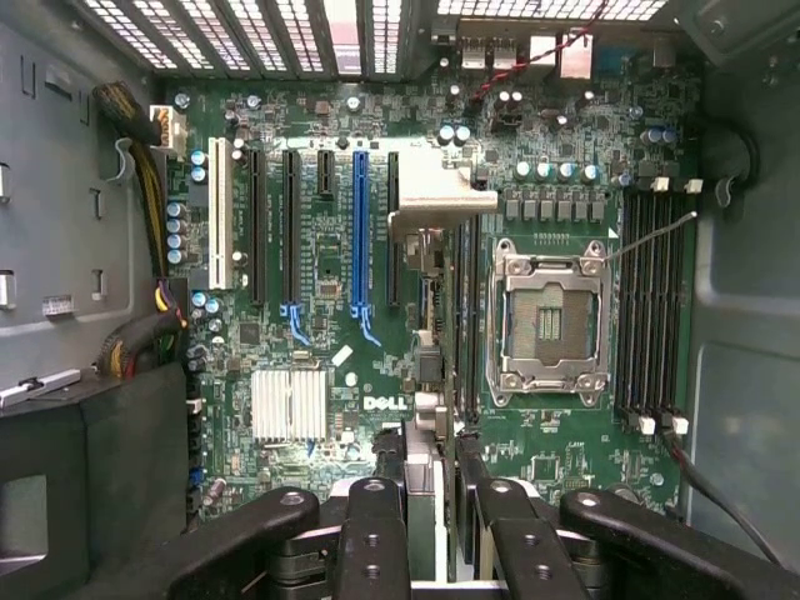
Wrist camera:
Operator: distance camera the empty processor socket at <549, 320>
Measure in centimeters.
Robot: 29.7 centimeters
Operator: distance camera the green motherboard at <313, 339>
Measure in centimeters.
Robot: 29.6 centimeters
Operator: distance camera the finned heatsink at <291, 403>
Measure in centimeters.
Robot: 29.3 centimeters
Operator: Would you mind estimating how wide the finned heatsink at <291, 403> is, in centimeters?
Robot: 4.5 centimeters
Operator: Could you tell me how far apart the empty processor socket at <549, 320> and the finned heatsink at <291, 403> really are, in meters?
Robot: 0.162 meters
